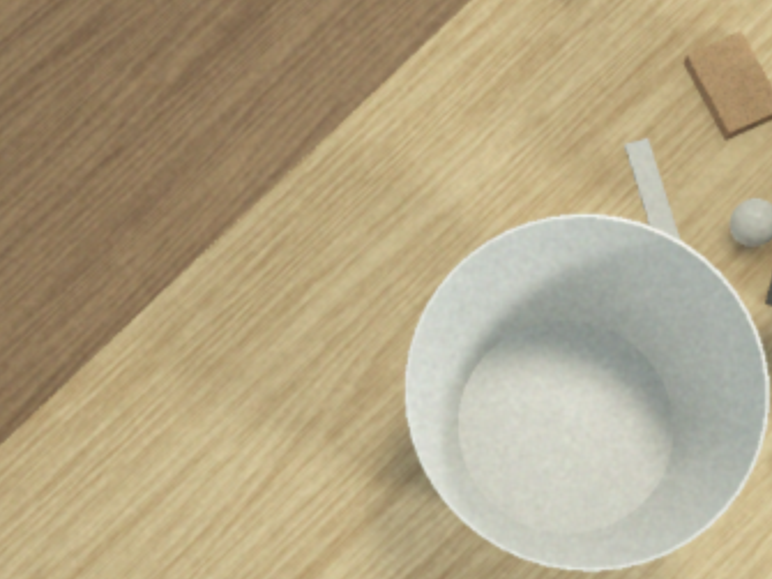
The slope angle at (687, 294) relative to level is 85°.
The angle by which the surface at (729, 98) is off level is 1°.
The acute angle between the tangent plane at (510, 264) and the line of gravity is 5°.
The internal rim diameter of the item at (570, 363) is 24 cm.
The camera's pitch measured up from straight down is 17°.
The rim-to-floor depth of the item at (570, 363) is 21 cm.
